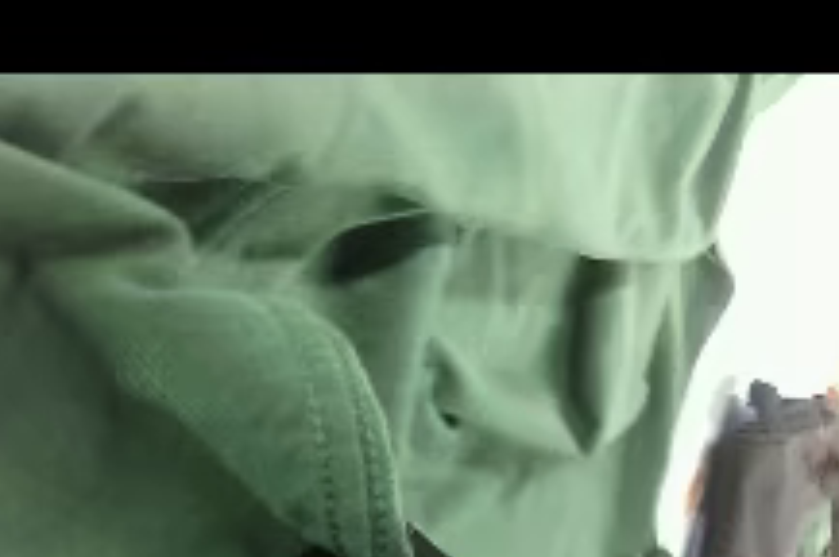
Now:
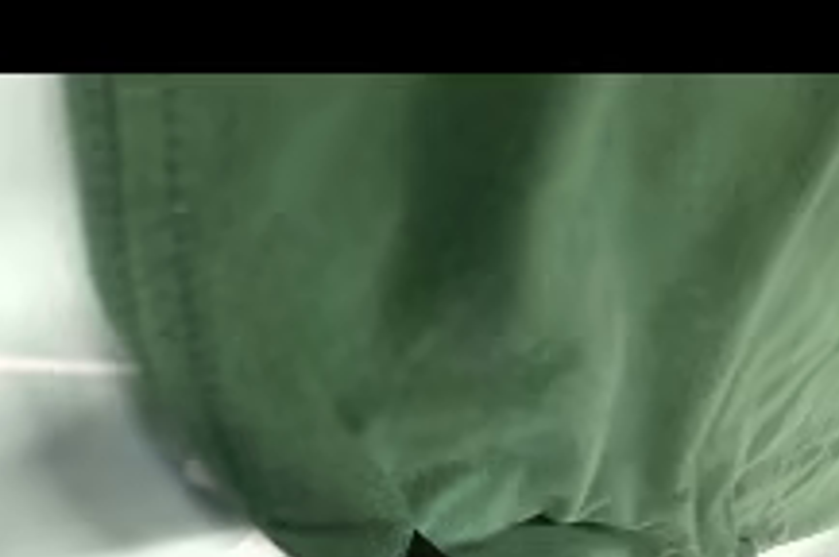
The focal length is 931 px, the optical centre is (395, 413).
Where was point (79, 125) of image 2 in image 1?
out of view
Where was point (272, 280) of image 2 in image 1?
out of view
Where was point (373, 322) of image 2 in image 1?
out of view
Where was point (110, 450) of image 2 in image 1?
out of view
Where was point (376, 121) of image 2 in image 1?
out of view
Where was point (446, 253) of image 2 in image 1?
out of view
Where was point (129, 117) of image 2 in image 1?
out of view
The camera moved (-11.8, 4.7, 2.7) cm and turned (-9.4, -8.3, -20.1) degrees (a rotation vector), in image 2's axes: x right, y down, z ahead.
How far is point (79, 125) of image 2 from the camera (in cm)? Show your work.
Match in image 1: out of view, so can't triangulate
Depth by eye ≈ 9.5 cm
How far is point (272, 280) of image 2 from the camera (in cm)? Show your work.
Match in image 1: out of view, so can't triangulate
Depth by eye ≈ 12.2 cm
